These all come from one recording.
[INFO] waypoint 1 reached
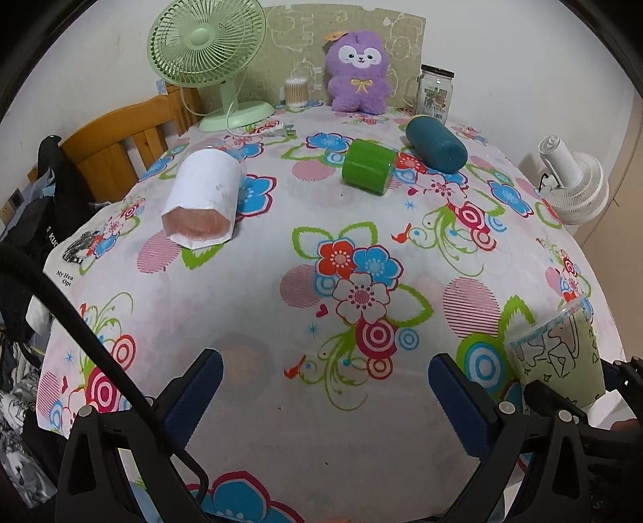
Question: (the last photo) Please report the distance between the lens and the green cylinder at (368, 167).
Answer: 22.3cm.

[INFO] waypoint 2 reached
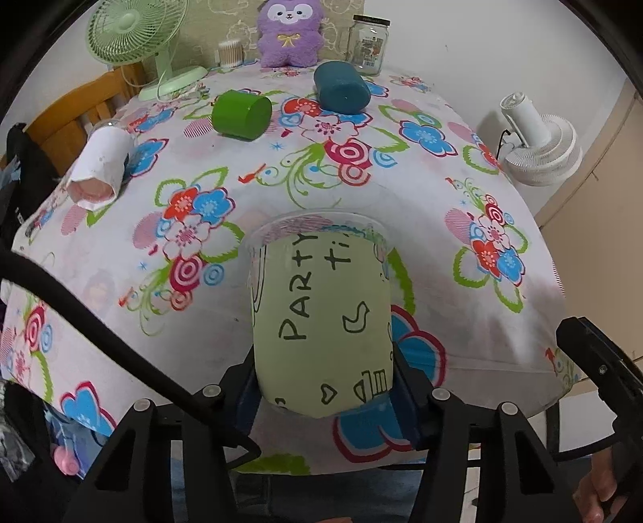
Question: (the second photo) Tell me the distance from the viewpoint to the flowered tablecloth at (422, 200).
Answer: 20.2cm.

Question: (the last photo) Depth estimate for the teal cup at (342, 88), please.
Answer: 23.1cm.

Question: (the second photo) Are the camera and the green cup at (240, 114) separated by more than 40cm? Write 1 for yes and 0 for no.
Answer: 0

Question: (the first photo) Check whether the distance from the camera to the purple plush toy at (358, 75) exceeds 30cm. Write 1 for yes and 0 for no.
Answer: 1

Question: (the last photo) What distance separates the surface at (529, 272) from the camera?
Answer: 18.0cm.

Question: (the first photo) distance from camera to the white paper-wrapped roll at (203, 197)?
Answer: 16.7cm.

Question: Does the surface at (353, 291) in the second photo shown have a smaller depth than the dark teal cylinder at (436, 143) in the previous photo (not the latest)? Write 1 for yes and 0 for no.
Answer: 1

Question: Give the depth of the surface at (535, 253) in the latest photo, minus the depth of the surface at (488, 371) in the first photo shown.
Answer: 5.3cm.

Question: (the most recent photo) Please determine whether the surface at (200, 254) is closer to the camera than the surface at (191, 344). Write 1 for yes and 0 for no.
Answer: 0

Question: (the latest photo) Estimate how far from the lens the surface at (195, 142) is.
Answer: 22.6cm.

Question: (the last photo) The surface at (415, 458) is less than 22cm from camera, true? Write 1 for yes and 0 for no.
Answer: 1

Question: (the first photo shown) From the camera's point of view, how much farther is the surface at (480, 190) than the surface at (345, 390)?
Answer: 13.6cm.

